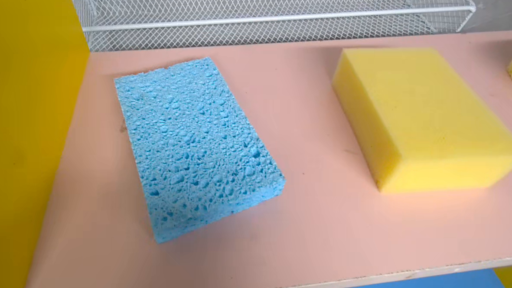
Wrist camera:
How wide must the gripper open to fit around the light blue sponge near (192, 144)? Roughly 7.3 centimetres.
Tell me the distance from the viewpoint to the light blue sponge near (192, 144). It's roughly 17.4 centimetres from the lens.
